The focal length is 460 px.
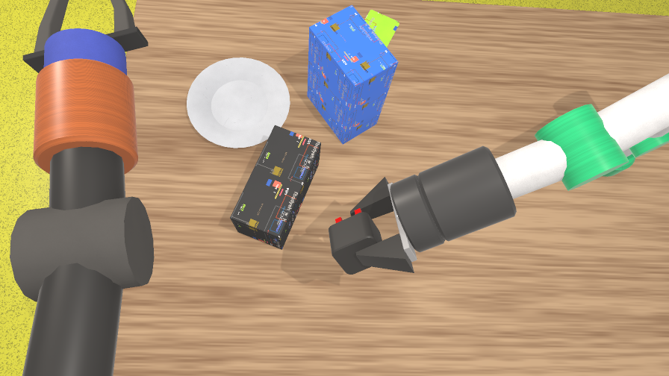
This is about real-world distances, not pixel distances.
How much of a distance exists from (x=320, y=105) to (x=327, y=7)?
19.8 centimetres

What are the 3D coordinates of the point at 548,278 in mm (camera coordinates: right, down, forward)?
(297, 126, 634)

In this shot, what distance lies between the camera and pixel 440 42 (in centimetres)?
74.7

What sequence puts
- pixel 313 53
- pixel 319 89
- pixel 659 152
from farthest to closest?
pixel 659 152, pixel 319 89, pixel 313 53

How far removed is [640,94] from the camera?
393mm

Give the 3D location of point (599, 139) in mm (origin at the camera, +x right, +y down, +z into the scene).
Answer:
(217, -39, 374)

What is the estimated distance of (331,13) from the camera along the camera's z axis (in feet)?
2.46

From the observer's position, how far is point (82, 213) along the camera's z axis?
1.022 feet

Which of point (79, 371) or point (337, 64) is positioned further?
point (337, 64)

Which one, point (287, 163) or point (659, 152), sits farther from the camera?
point (659, 152)

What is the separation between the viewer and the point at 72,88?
34.2 centimetres

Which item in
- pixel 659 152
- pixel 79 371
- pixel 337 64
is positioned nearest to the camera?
pixel 79 371

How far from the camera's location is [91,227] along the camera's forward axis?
0.30m

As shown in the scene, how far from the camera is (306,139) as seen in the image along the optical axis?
0.59m

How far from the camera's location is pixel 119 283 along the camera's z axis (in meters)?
0.32

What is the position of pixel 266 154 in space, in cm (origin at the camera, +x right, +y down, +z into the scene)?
(-8.6, -4.3, 58.0)

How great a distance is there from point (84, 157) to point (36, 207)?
4.180ft

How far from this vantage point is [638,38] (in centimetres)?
77.9

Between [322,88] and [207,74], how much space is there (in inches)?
7.46

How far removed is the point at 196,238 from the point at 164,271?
5.8 cm

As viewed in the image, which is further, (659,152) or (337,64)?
(659,152)

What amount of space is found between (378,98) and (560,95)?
331mm

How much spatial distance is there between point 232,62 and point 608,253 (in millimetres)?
616
